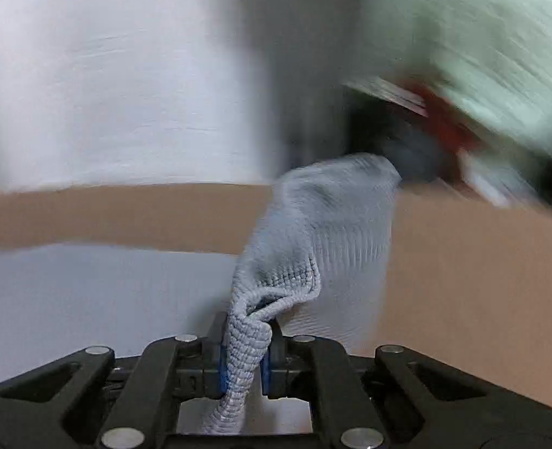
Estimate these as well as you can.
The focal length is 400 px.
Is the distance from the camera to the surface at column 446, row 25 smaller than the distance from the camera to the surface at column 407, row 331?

No.

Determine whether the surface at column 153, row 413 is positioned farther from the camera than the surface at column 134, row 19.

No.

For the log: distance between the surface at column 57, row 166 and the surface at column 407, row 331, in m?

0.644 metres.

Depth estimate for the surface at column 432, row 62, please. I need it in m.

0.765 metres.

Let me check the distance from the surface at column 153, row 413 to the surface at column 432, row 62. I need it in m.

0.864 metres.

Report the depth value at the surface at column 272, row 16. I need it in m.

0.730 metres.

